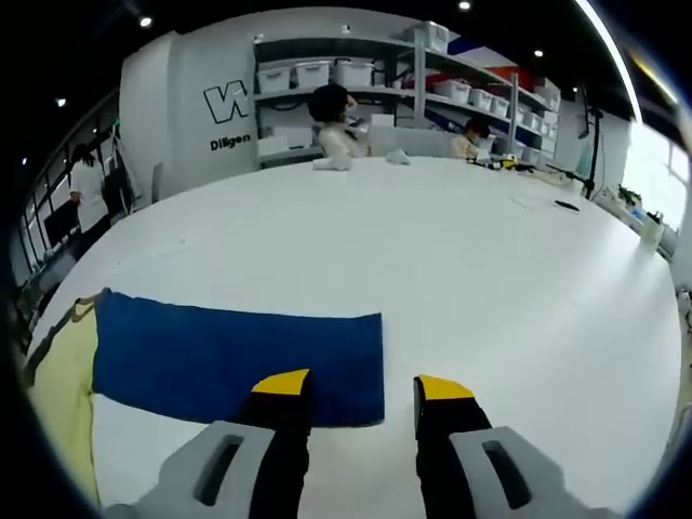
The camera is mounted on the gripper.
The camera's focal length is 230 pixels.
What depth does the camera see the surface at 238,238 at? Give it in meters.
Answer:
0.316 m.
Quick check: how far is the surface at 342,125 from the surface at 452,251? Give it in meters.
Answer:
1.162 m.
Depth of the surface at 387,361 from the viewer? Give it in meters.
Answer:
0.154 m.
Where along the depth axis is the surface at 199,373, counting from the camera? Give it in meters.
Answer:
0.135 m.
